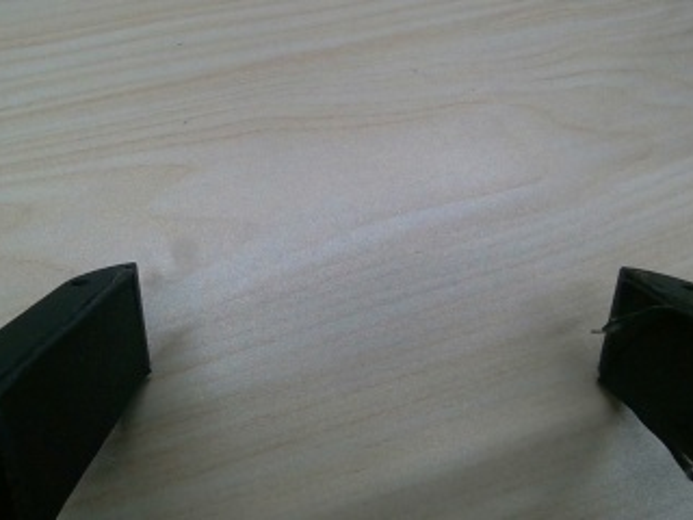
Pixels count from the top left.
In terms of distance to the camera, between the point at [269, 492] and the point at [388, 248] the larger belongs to the point at [388, 248].
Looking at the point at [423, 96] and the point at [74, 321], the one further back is the point at [423, 96].
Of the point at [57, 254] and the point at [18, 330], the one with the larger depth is the point at [57, 254].
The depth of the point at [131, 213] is 115 millimetres.
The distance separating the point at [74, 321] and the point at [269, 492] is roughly 50 millimetres.
